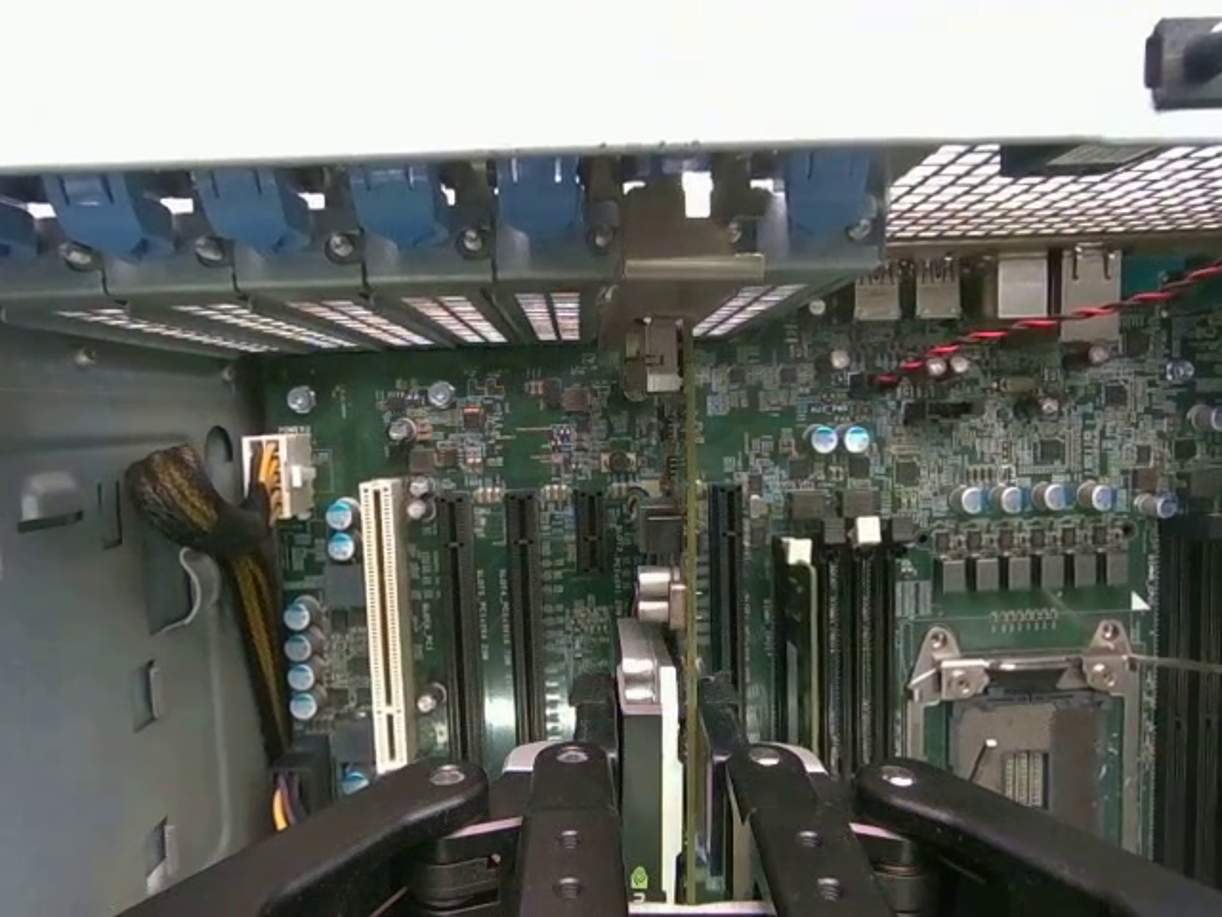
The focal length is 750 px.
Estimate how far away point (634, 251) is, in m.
0.117
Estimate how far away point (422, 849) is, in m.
0.091
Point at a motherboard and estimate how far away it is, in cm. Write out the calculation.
Location: (930, 526)
Edges: (288, 605), (1166, 569)
Size in pixels = √((1166 − 288)² + (605 − 569)²) = 879 px
Actual size ≈ 27.2 cm
Distance = focal length × actual size / size in pixels = 750 × 27.2 / 879 = 23.2 cm
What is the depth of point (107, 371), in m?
0.159
